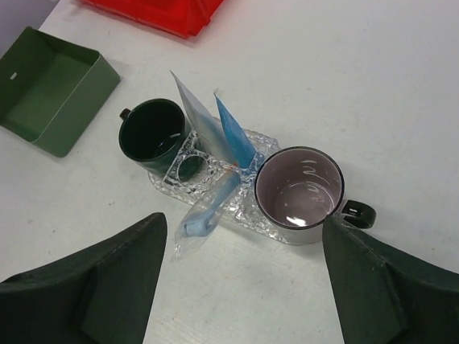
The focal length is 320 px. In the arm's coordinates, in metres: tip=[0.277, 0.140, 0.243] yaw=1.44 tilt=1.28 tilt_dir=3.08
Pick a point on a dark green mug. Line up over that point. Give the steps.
Dark green mug: pixel (155, 129)
Going straight down, the gripper lands at: (297, 279)
Offset right in the picture ~ -0.181 m
Offset up in the picture ~ 0.203 m
Picture right, in the arm's axes = (cos(yaw), sin(yaw)) = (cos(1.44), sin(1.44)) = (0.130, 0.991)
Picture up, in the arm's axes = (-sin(yaw), cos(yaw)) = (-0.991, 0.130)
Move = offset right * picture right + offset up * picture up = -0.181 * (0.130, 0.991) + 0.203 * (-0.991, 0.130) = (-0.225, -0.153) m
Target = tip + move = (0.277, 0.140) + (-0.225, -0.153) = (0.052, -0.013) m
Distance to move = sqrt((-0.225)**2 + (-0.153)**2) = 0.272 m
Lined up before moving (within 0.02 m)? 0.272 >= 0.02, so no
